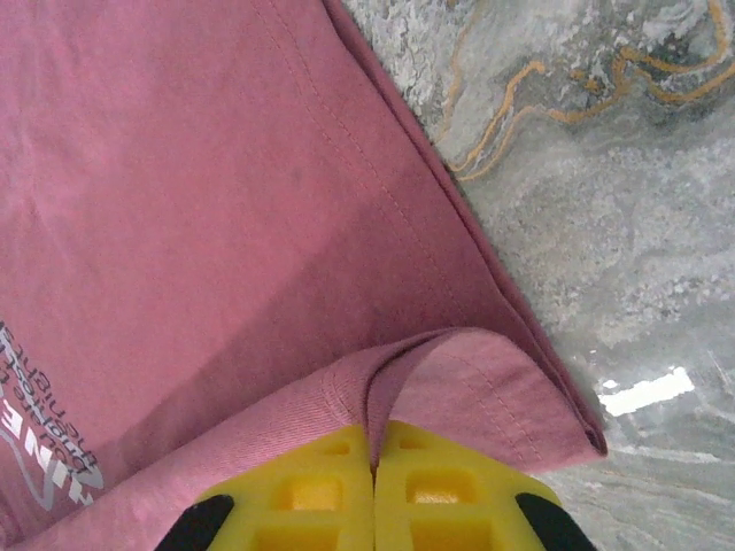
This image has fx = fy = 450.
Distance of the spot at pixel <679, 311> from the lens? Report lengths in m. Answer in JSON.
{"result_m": 0.112}
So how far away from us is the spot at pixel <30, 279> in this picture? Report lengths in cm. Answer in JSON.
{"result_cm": 26.0}
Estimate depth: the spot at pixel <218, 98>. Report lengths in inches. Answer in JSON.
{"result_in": 6.2}
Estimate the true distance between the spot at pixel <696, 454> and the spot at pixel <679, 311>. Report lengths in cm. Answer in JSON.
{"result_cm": 4.3}
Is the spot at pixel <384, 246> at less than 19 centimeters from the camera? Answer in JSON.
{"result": true}
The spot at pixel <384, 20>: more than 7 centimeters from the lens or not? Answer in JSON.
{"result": true}
